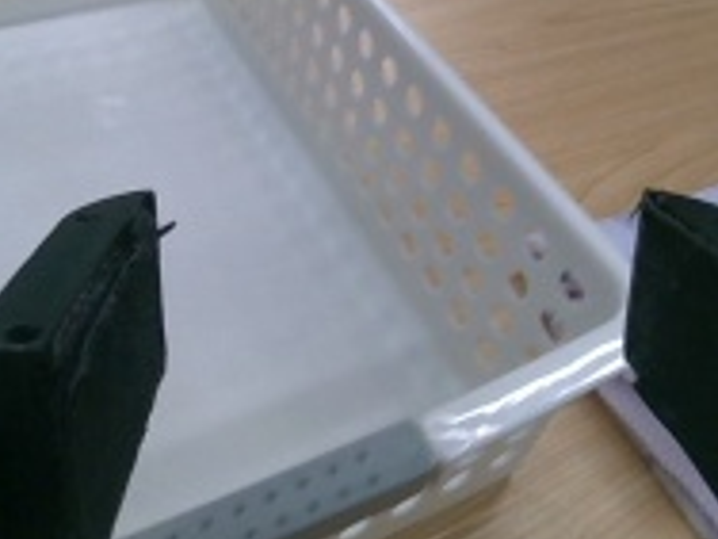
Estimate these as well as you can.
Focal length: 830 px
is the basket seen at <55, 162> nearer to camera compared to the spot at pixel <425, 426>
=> no
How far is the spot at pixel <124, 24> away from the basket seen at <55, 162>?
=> approximately 9.0 cm
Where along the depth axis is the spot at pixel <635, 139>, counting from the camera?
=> approximately 35.2 cm
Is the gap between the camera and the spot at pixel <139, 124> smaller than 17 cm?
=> no
